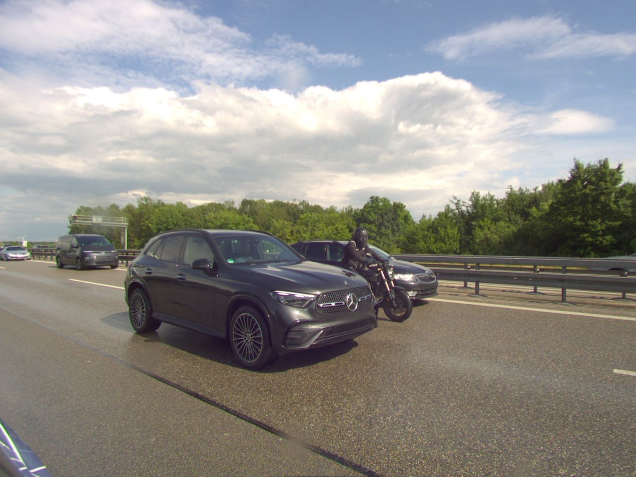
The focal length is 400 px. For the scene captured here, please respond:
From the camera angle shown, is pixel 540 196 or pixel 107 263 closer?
pixel 107 263

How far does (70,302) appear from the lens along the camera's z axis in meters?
10.1

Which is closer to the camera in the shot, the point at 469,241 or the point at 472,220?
the point at 469,241

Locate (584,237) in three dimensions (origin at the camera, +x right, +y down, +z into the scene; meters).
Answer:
(19.47, -0.03, 28.84)

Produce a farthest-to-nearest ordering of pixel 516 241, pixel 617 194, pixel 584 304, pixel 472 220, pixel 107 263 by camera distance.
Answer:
pixel 472 220 > pixel 516 241 > pixel 617 194 > pixel 107 263 > pixel 584 304

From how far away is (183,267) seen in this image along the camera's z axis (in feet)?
17.8

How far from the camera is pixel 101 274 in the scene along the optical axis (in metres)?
19.8

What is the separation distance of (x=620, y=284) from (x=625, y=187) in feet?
84.6

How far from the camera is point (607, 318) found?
23.7 ft

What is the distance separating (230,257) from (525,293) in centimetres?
867

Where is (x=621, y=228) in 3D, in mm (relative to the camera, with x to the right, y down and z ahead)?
(22212, -696, 28873)

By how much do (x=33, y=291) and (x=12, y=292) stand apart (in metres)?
0.55

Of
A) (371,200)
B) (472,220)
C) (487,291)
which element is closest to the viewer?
(487,291)

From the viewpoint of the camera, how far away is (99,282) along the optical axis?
15.1 meters

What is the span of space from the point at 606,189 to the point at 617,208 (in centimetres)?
191

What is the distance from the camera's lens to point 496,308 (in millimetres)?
8471

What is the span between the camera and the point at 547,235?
31.5 meters

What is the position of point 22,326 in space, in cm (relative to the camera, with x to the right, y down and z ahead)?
(-530, 152, 715)

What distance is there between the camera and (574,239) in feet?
102

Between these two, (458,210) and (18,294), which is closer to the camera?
(18,294)

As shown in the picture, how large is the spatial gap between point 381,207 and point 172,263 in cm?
6787

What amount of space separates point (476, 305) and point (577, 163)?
2897cm

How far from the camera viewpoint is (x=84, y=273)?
66.6ft
